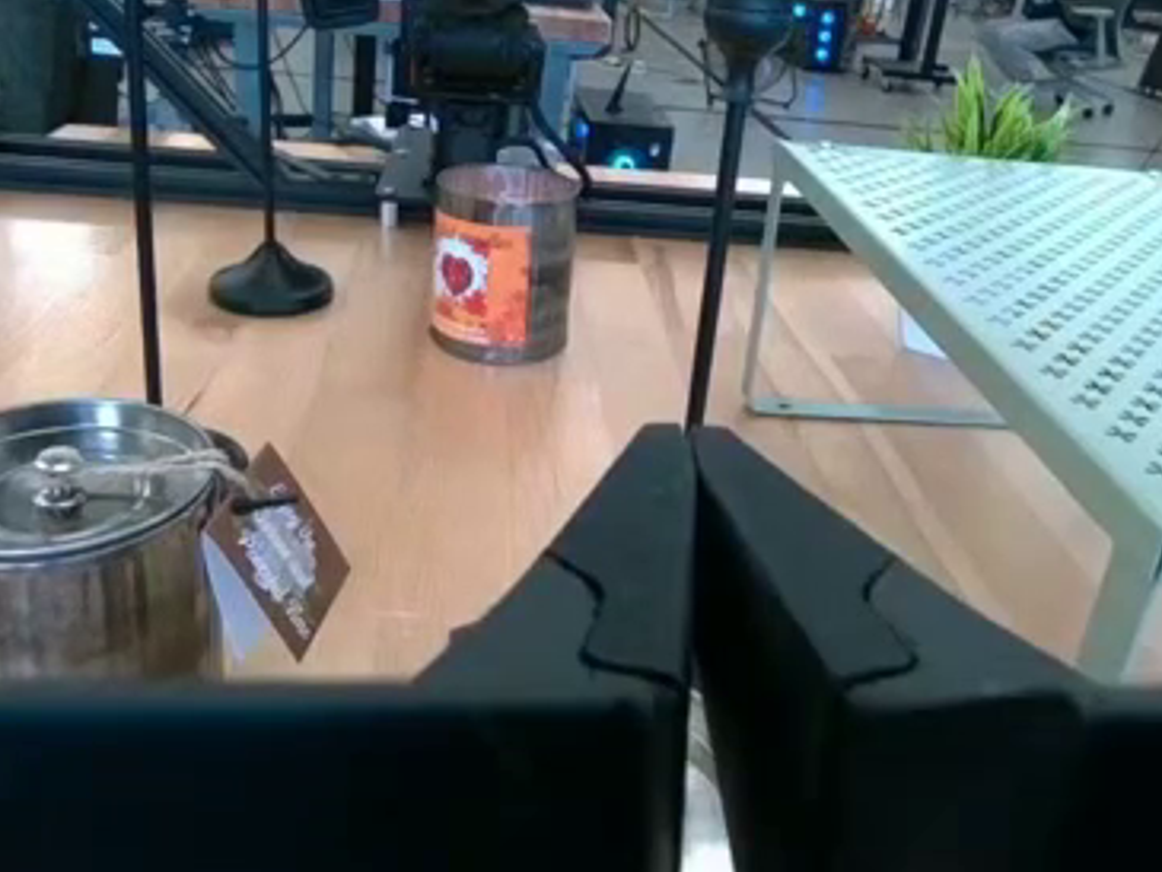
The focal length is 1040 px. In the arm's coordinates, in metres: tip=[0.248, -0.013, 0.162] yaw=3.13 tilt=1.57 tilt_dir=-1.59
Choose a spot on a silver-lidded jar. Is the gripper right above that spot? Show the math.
Silver-lidded jar: at (46, 510)
Spot straight below the gripper: below the image
Error right in the image ~ -0.136 m
Error up in the image ~ 0.121 m
Image right, in the arm's axes = (cos(yaw), sin(yaw)) = (cos(3.13), sin(3.13)) = (-1.000, 0.012)
Image up, in the arm's axes = (-sin(yaw), cos(yaw)) = (-0.012, -1.000)
Move = error right * image right + error up * image up = -0.136 * (-1.000, 0.012) + 0.121 * (-0.012, -1.000) = (0.135, -0.123) m
Target = tip + move = (0.248, -0.013) + (0.135, -0.123) = (0.383, -0.136) m
Distance to move = sqrt(0.135**2 + (-0.123)**2) = 0.183 m
Lined up (within 0.02 m)? 0.183 >= 0.02, so no
